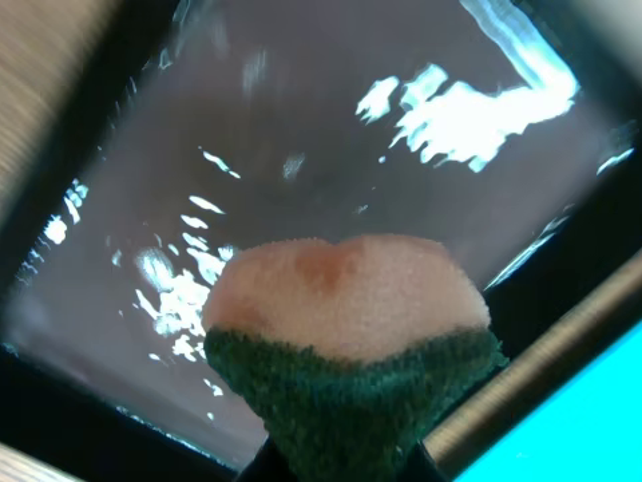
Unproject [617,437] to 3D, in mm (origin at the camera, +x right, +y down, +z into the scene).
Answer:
(164, 109, 230)

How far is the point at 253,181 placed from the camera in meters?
0.182

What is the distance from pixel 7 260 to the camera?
18.0 cm

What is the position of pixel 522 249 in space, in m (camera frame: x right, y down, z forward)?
(0.090, 0.004, 0.189)

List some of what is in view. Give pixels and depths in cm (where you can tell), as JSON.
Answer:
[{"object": "dark tray", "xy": [87, 174], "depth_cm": 18.2}, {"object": "sponge", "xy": [347, 328]}]

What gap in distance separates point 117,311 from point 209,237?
6.0 cm

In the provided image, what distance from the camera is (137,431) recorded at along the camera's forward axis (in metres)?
0.228

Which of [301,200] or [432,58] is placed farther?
[301,200]

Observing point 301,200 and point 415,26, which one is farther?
point 301,200

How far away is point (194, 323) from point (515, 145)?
0.535ft

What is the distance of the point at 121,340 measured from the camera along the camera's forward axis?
21.3cm

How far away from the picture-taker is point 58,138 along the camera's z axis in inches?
6.86

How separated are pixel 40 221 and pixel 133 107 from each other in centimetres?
6.2

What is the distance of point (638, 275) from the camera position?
19.6 cm

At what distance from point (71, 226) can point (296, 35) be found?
0.124 metres

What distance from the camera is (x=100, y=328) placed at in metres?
0.211

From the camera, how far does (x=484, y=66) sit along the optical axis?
16.1 centimetres

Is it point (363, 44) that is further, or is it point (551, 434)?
point (551, 434)
